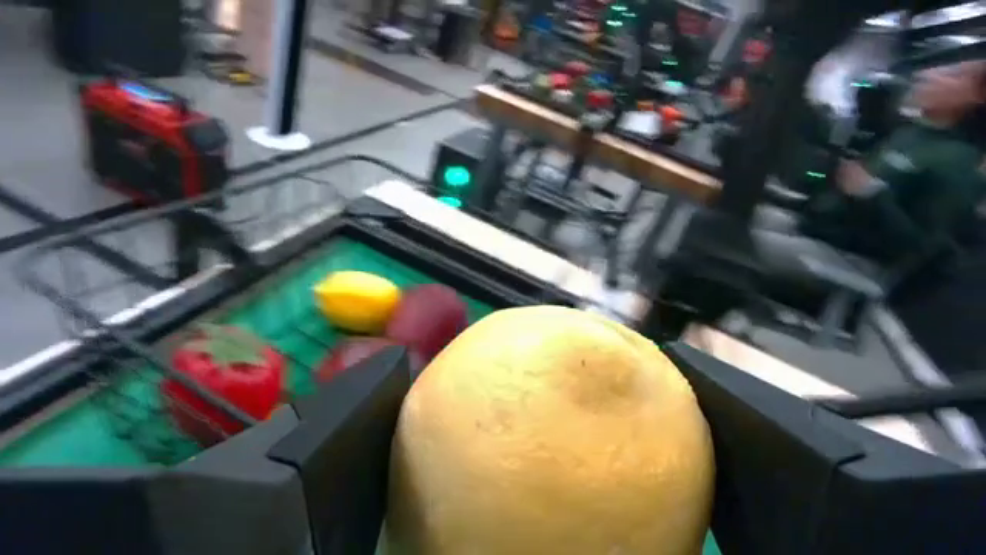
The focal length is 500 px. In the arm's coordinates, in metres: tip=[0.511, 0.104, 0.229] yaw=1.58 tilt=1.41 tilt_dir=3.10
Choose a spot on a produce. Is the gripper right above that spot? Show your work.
Produce: at (552, 463)
Going straight down, the gripper lands: below the image
Gap right in the image ≈ -0.005 m
Gap up in the image ≈ -0.037 m, ignoring height (the point only appears above the landing spot because of the viewpoint)
Image right, in the arm's axes = (cos(yaw), sin(yaw)) = (cos(1.58), sin(1.58)) = (-0.009, 1.000)
Image up, in the arm's axes = (-sin(yaw), cos(yaw)) = (-1.000, -0.009)
Move = gap right · image right + gap up · image up = -0.005 · (-0.009, 1.000) + (-0.037) · (-1.000, -0.009) = (0.037, -0.005) m
New position = tip + move = (0.511, 0.104) + (0.037, -0.005) = (0.548, 0.099) m
Distance to move = √(0.037² + (-0.005)²) = 0.037 m
Lined up (within 0.02 m)? 0.037 ≥ 0.02, so no
